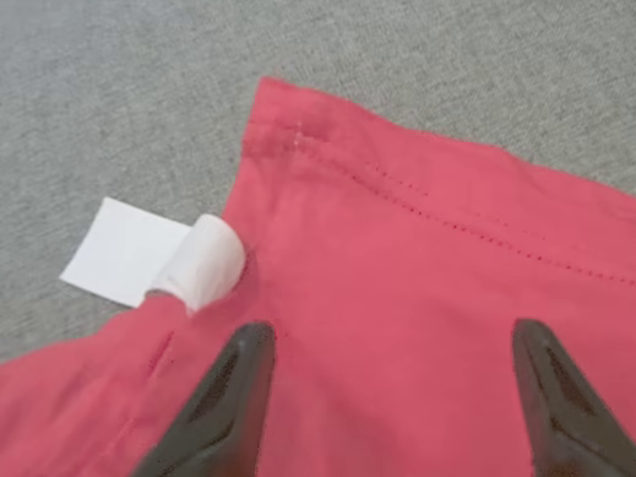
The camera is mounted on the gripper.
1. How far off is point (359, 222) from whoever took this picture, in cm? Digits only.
15.3
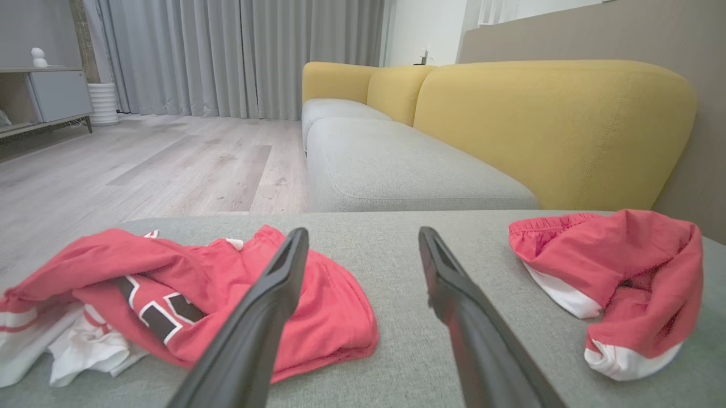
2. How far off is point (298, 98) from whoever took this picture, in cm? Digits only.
340.7
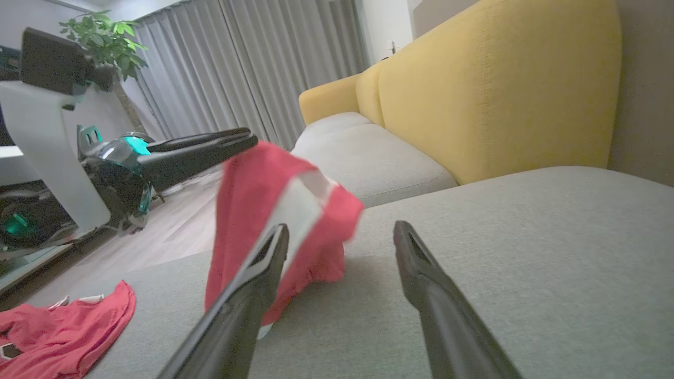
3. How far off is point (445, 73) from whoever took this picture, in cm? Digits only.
60.8
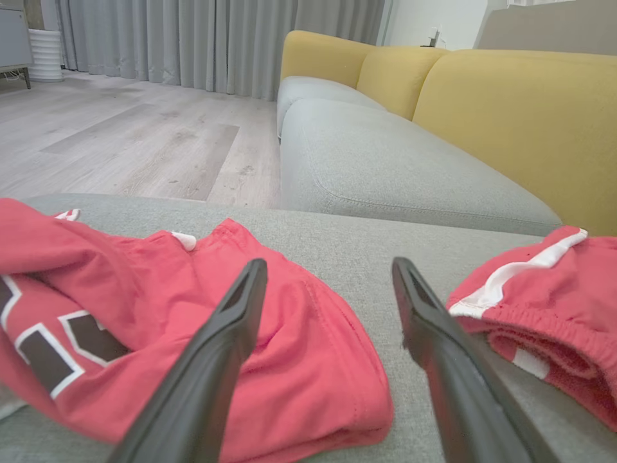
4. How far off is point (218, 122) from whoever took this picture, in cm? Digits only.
223.5
